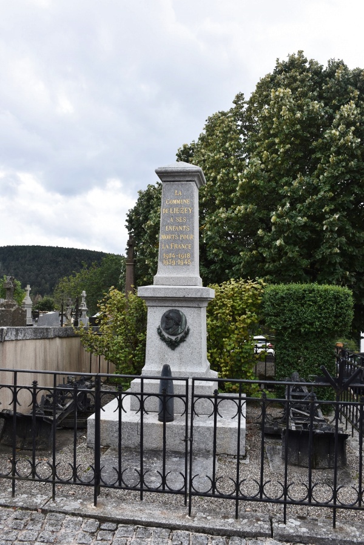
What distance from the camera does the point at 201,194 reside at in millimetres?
14820

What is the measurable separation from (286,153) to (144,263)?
293 inches

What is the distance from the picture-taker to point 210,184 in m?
14.5

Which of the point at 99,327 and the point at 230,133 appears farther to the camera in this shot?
the point at 230,133

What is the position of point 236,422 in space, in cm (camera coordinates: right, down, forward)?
(69, 193, 545)

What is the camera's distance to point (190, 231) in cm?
647

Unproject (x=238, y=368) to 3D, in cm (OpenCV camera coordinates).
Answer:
(113, 191, 847)

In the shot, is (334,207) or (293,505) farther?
(334,207)

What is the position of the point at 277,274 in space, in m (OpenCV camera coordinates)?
(2.86, 0.06, 12.73)

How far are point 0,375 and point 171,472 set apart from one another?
3300 millimetres

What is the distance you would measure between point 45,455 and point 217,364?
3855mm

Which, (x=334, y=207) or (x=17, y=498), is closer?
(x=17, y=498)

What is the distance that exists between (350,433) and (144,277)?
12.3 meters

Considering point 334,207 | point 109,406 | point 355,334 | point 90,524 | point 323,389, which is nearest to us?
point 90,524

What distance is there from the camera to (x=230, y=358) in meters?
8.23

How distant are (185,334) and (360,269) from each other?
8216 mm

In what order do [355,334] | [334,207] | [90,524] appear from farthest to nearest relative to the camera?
[355,334], [334,207], [90,524]

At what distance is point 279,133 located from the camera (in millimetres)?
13125

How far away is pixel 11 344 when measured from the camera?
6.89m

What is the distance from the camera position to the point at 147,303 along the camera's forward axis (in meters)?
6.21

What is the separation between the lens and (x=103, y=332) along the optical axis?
8914 millimetres

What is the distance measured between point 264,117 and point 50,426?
1181 centimetres

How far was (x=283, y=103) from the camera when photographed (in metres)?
12.9
